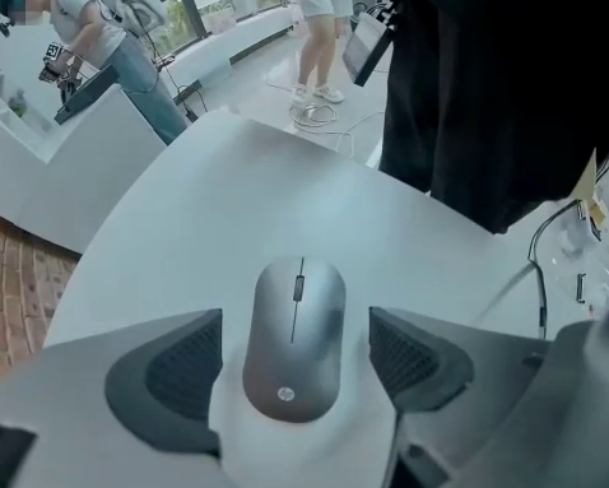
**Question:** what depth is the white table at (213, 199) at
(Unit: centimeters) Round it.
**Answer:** About 17 cm

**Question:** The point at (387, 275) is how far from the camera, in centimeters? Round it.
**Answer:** About 14 cm

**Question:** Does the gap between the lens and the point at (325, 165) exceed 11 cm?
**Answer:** Yes

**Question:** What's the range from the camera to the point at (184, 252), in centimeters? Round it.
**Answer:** About 16 cm

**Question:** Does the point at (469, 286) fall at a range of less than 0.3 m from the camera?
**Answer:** Yes

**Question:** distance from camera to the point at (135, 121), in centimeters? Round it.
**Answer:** About 48 cm

